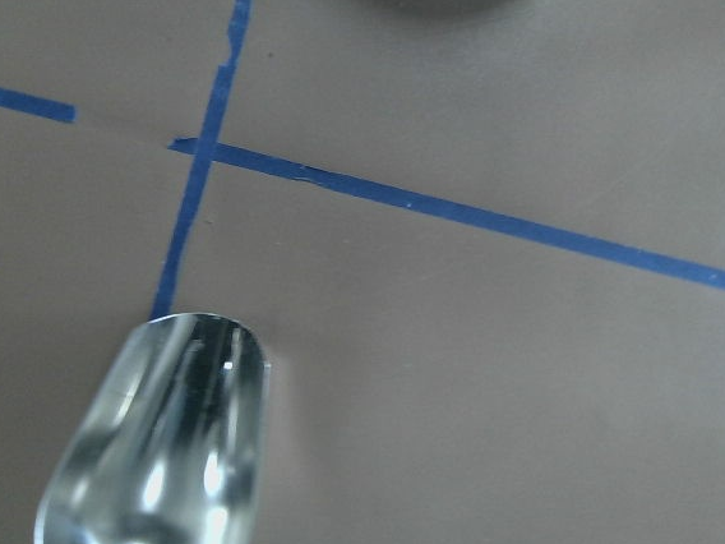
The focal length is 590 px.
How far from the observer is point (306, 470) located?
0.321 metres

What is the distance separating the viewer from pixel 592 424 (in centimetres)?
32.0

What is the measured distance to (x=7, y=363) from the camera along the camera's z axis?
0.322 m

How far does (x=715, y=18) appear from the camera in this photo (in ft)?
1.035

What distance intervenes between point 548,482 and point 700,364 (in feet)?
0.344

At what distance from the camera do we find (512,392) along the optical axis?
32.0 cm

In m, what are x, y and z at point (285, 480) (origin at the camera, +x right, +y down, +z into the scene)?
(-0.042, 0.113, 0.321)

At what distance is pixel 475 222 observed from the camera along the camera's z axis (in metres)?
0.318

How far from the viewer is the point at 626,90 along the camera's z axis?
316mm

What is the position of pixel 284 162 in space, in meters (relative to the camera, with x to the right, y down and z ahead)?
(-0.042, -0.059, 0.317)

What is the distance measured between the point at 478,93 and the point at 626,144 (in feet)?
0.280

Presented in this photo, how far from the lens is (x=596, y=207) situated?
31.8 centimetres

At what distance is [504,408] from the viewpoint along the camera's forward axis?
320mm

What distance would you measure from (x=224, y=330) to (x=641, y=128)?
247 millimetres

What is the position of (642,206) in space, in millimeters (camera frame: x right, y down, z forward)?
(152, -36, 318)

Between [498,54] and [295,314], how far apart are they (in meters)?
0.178

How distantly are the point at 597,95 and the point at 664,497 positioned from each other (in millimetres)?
222

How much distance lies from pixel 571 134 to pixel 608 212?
4.7 cm
